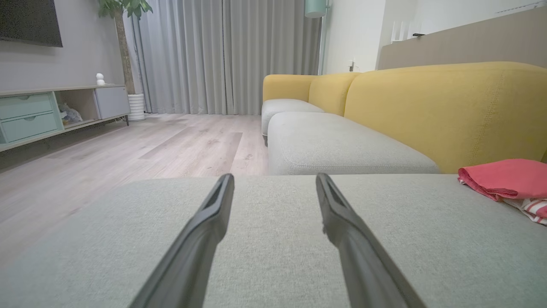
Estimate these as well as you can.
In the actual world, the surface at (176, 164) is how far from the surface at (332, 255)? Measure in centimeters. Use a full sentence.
Measured point to point, the surface at (176, 164) and the surface at (332, 255) are 143.4 centimeters apart.

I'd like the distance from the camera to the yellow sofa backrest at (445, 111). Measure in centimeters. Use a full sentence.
Relative to the camera, the yellow sofa backrest at (445, 111) sits at a depth of 73.0 centimeters.

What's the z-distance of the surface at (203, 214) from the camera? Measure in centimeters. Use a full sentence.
The surface at (203, 214) sits 7.9 centimeters from the camera.

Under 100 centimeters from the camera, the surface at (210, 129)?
No

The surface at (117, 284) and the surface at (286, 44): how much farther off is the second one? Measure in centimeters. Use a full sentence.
Relative to the camera, the surface at (286, 44) is deeper than the surface at (117, 284) by 309.5 centimeters.

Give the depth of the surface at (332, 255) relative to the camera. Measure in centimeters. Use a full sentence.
The z-distance from the camera to the surface at (332, 255) is 24.7 centimeters.

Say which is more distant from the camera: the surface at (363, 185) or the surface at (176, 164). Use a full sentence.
Between the surface at (363, 185) and the surface at (176, 164), the one lying at greater depth is the surface at (176, 164).

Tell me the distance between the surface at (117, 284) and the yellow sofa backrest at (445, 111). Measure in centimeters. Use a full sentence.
The distance from the surface at (117, 284) to the yellow sofa backrest at (445, 111) is 98.7 centimeters.

